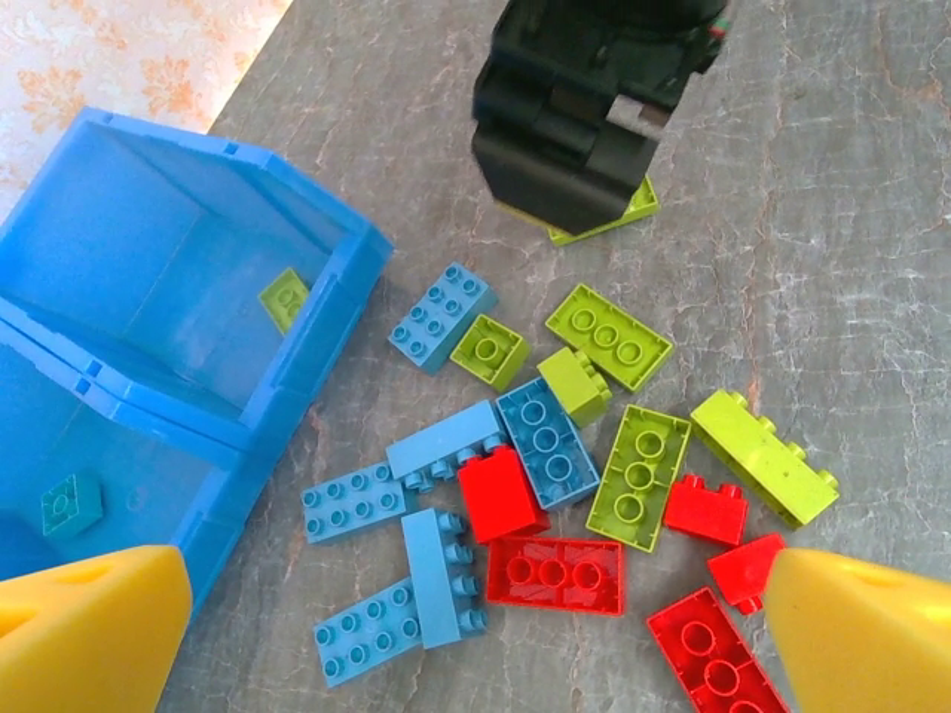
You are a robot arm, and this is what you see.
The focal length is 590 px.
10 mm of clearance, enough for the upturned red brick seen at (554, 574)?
no

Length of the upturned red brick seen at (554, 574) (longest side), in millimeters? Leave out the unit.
65

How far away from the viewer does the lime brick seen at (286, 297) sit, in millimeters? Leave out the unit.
411

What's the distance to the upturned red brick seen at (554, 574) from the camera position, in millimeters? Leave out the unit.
277

